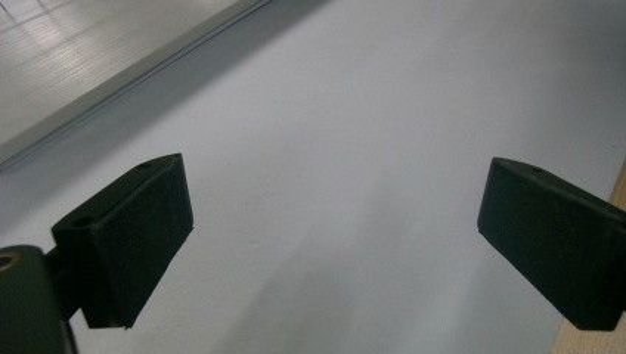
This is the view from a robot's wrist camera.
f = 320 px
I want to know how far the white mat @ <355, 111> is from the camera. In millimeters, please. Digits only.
197
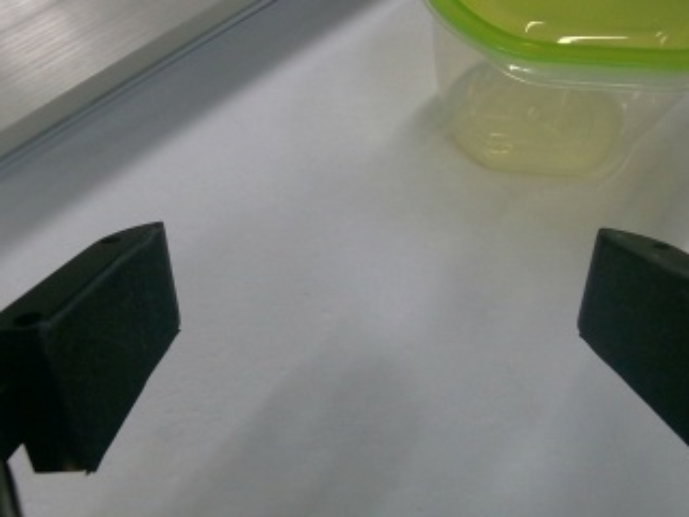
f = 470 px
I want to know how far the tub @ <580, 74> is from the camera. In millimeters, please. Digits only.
118
